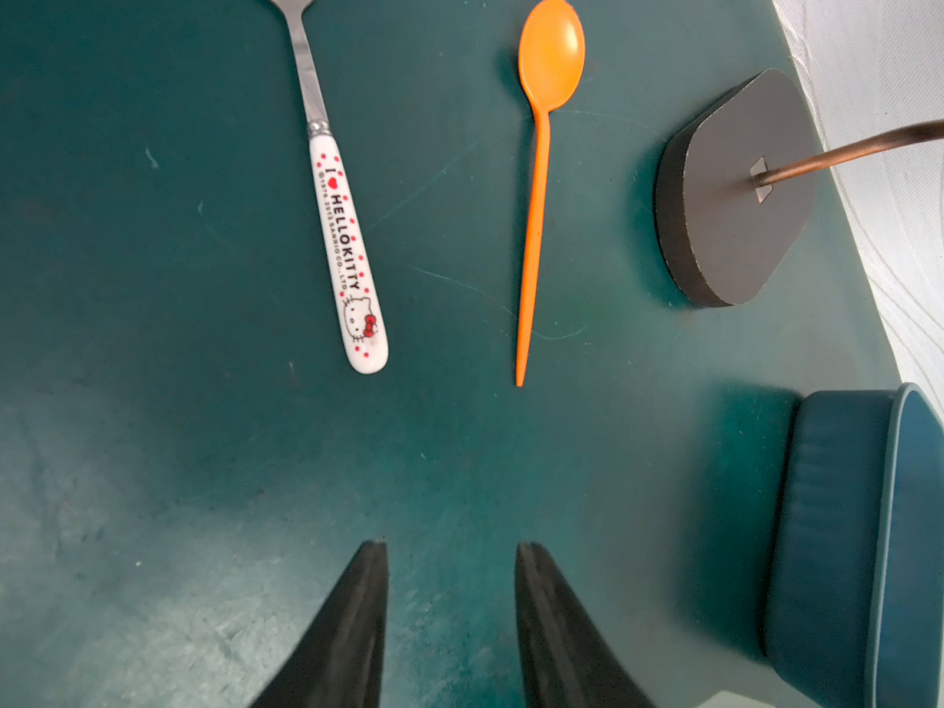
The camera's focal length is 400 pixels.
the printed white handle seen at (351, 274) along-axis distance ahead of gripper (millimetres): 75
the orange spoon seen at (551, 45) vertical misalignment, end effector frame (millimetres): up 122
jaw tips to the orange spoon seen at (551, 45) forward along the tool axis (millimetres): 168
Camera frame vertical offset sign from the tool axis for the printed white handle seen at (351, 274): up
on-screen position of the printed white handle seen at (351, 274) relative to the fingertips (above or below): above
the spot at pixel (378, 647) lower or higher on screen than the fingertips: lower
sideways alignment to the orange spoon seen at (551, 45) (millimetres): right 47
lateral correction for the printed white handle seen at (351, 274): left
